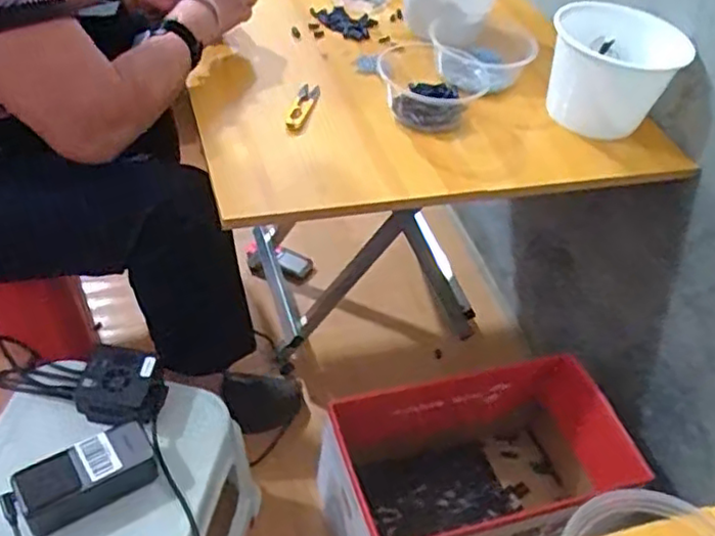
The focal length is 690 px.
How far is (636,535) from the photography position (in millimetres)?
499

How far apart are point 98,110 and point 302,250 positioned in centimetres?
62.8

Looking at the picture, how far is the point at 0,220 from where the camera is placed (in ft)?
2.655

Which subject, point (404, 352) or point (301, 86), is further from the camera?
point (404, 352)

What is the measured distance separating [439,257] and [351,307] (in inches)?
7.92

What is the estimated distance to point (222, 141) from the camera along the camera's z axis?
2.693ft

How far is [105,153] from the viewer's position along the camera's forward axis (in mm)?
796

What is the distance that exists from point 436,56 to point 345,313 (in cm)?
50.9

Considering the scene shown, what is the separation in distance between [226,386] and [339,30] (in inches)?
22.67

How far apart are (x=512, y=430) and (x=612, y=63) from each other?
0.578 meters

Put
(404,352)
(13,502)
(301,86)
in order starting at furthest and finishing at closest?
(404,352), (301,86), (13,502)

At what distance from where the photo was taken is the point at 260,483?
1035mm

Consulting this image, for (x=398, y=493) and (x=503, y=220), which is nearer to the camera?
(x=398, y=493)

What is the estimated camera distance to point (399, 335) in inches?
49.80

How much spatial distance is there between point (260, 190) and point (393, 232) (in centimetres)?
36.5

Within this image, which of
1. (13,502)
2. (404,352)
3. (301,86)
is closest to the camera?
(13,502)

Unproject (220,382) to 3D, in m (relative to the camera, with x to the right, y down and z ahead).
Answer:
(-0.217, 0.181, 1.094)

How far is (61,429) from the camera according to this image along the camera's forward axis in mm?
775

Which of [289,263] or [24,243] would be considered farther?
[289,263]

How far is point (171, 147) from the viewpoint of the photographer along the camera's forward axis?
31.83 inches

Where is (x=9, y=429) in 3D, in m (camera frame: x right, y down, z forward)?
(-0.393, 0.182, 0.779)

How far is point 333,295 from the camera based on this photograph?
1.164 meters

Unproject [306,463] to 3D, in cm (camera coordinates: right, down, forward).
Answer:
(-7.9, 30.3, 106.6)
